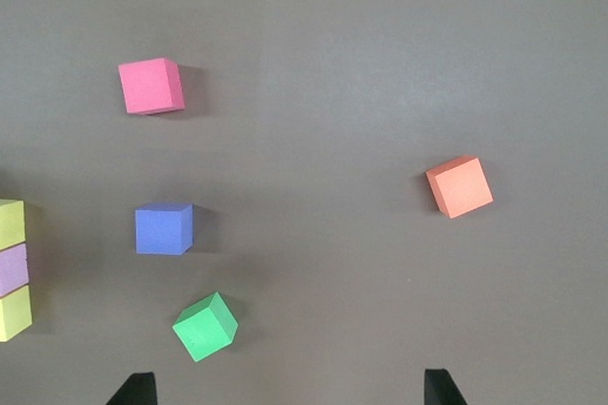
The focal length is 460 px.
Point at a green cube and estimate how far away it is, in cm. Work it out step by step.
Pixel: (204, 328)
Opposite edges: (181, 342), (230, 312)
Size in the image = sqrt((230 - 181)^2 + (342 - 312)^2) = 57 px
Actual size ≈ 7.8 cm
Depth = focal length * actual size / size in the image = 460 * 7.8 / 57 = 62.9 cm
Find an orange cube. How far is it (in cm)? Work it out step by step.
Pixel: (457, 181)
Opposite edges: (435, 196), (484, 176)
Size in the image = sqrt((484 - 435)^2 + (196 - 176)^2) = 53 px
Actual size ≈ 6.7 cm
Depth = focal length * actual size / size in the image = 460 * 6.7 / 53 = 58.2 cm
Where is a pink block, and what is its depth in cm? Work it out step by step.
Pixel: (152, 87)
Opposite edges: (123, 91), (180, 82)
Size in the image = sqrt((180 - 123)^2 + (91 - 82)^2) = 58 px
Actual size ≈ 7.1 cm
Depth = focal length * actual size / size in the image = 460 * 7.1 / 58 = 56.3 cm
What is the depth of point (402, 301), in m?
0.679
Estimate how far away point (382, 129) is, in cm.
63.3
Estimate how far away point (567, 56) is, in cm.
61.7
